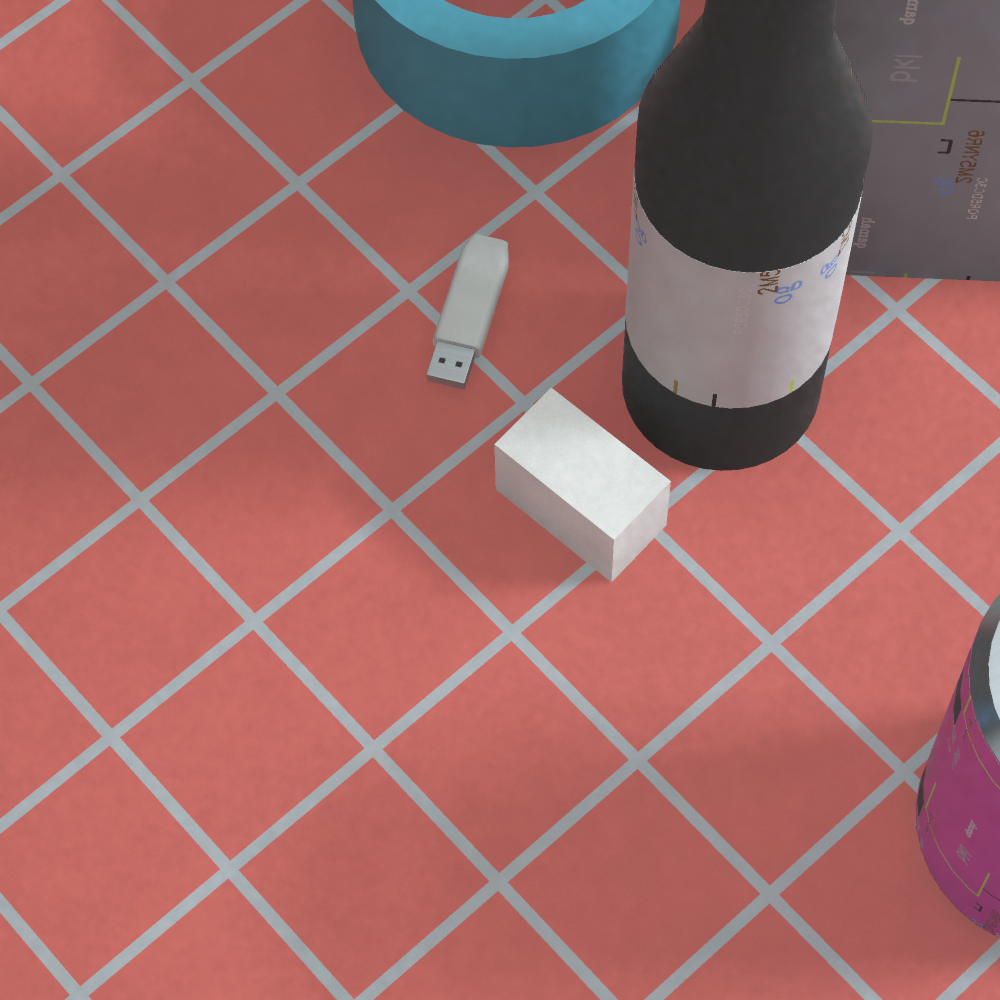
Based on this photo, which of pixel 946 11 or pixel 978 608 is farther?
pixel 978 608

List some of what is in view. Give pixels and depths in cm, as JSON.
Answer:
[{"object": "block", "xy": [581, 484], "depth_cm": 75.0}]

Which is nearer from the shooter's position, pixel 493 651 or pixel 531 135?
pixel 493 651

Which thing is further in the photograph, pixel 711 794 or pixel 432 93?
pixel 432 93

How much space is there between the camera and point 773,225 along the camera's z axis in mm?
661

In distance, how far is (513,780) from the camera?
743 millimetres

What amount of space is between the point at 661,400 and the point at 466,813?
0.429 feet

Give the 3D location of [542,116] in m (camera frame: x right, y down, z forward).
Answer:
(0.013, -0.119, 0.820)

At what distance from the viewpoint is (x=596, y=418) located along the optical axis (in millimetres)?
793

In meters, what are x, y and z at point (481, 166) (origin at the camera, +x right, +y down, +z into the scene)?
(-0.006, -0.105, 0.832)

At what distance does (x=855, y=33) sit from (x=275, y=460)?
0.215 metres

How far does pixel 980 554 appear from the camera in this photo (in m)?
0.772

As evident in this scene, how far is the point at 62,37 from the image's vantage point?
85.6 cm

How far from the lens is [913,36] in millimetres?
700

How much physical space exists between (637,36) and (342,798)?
9.85 inches

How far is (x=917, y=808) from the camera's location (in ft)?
2.392

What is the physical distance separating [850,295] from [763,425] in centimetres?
7.1

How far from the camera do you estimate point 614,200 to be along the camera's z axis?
82.6 cm
